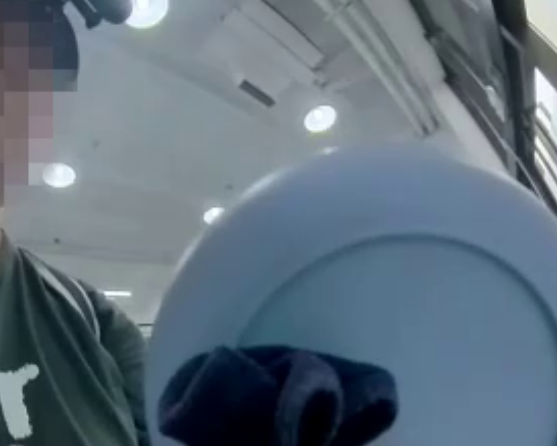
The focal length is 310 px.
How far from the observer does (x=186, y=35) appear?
3.768m

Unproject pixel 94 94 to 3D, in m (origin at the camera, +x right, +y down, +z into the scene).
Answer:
(-2.485, -1.894, 3.955)

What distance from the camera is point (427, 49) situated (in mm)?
3906

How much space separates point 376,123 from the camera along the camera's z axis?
5.488 meters

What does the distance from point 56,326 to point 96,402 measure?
0.246ft

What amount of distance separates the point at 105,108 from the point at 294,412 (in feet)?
16.680

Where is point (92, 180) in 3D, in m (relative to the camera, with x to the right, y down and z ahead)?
(-3.120, -0.855, 4.894)

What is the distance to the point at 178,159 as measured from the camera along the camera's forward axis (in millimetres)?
5161

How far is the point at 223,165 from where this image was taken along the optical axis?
550.8 centimetres

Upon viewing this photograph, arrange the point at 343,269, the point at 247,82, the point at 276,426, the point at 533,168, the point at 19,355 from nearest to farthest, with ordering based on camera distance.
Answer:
the point at 276,426 → the point at 343,269 → the point at 19,355 → the point at 533,168 → the point at 247,82

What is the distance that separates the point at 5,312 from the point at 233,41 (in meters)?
4.543

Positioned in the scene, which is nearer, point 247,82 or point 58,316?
point 58,316

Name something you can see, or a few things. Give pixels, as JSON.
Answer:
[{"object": "pale blue round ceramic plate", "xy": [437, 324]}]

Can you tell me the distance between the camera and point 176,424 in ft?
0.248

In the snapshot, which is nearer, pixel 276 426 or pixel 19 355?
pixel 276 426

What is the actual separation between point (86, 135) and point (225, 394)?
533.8cm

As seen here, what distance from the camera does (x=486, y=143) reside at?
12.299 ft

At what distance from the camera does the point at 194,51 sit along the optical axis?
3.962 meters
